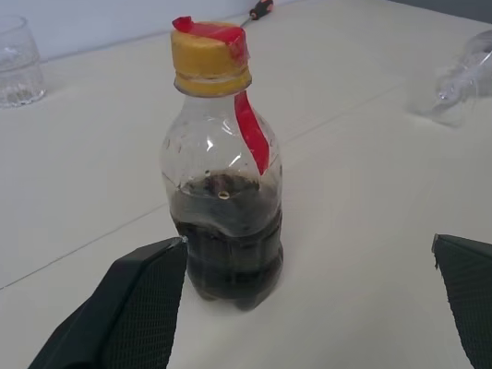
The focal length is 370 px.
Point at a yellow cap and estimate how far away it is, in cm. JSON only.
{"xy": [209, 51], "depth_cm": 13.7}
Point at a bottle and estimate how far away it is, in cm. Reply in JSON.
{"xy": [222, 167], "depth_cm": 16.9}
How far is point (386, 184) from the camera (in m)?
0.32
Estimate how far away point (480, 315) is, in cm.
8.1
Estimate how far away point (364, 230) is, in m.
0.28
